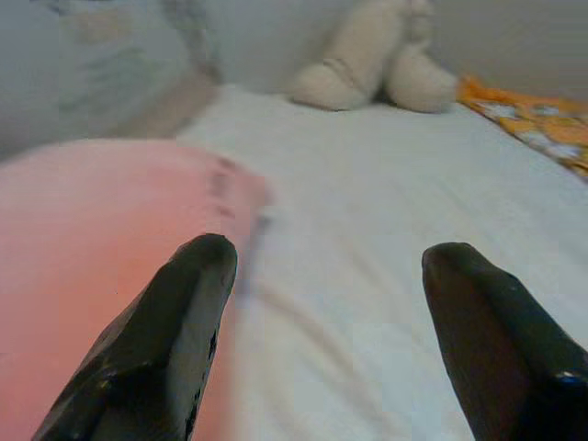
The estimated depth of the surface at <70, 236> from the camera is 25.3 centimetres.
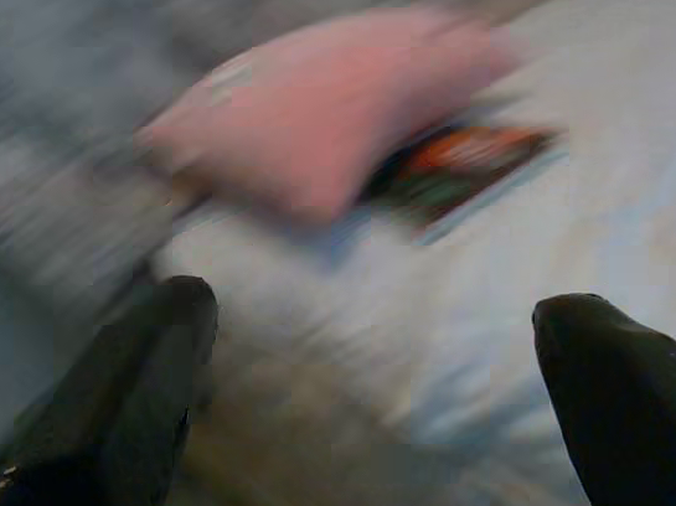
The estimated depth of the surface at <148, 366> from the camera is 6.9 centimetres.
